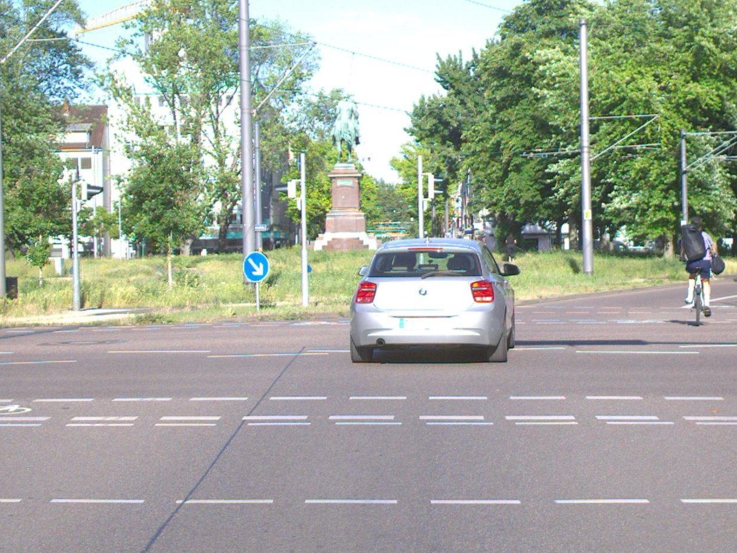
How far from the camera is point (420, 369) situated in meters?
21.6

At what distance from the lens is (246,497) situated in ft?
38.5

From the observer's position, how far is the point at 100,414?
1660 cm

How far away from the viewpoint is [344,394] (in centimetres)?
1843

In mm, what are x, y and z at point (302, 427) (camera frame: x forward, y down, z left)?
(15471, 1142, 502)

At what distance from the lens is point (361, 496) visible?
11746mm

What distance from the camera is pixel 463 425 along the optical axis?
15624mm

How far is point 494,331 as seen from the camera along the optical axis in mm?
21860

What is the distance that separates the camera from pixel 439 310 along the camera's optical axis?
71.6 feet

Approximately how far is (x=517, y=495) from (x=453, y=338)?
1002 centimetres

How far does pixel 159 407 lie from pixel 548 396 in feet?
11.3

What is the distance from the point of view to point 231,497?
461 inches

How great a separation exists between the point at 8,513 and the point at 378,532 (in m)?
2.07

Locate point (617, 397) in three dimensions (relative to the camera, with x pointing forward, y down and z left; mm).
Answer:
(18033, 1066, -2213)

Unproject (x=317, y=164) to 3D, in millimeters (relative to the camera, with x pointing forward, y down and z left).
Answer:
(46821, -2559, 1162)

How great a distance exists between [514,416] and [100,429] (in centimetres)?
329

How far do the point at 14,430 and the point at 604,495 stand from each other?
548 cm
